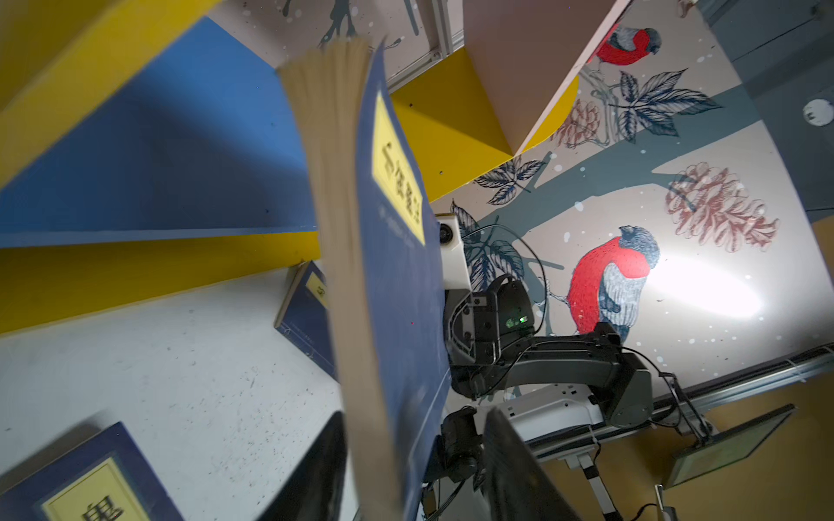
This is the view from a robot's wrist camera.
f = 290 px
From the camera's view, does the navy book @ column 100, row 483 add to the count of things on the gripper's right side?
no
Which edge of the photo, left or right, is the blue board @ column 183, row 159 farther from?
right
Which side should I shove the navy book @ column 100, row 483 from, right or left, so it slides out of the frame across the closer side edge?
right
